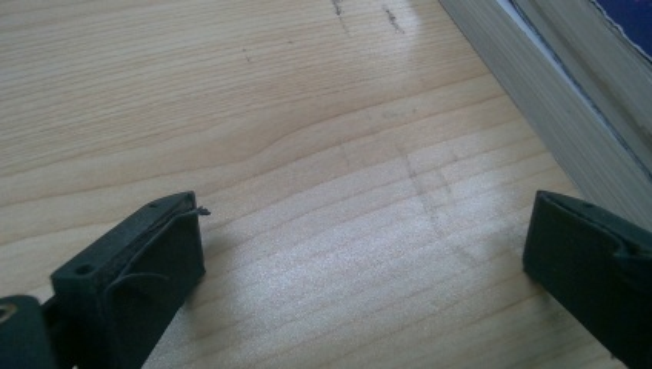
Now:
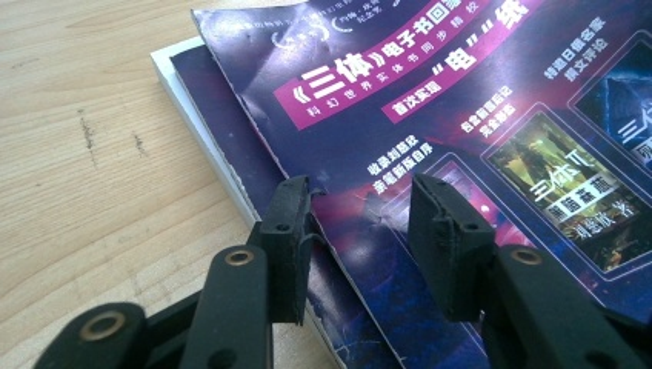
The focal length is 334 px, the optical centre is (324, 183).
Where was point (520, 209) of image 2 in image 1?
out of view
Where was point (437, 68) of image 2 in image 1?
out of view
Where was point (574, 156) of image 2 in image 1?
out of view
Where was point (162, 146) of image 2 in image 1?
[419, 26]
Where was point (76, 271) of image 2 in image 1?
[340, 136]
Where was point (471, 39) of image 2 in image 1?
out of view
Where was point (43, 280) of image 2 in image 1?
[308, 138]
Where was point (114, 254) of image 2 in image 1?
[380, 128]
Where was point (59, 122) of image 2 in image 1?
out of view
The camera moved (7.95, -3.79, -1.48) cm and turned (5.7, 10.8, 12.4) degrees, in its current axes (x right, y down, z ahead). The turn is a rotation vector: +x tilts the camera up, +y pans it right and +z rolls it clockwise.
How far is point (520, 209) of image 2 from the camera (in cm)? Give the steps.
Match in image 1: out of view, so can't triangulate
Estimated depth: about 9.8 cm
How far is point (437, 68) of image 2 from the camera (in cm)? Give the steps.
Match in image 1: out of view, so can't triangulate
Estimated depth: about 15.0 cm
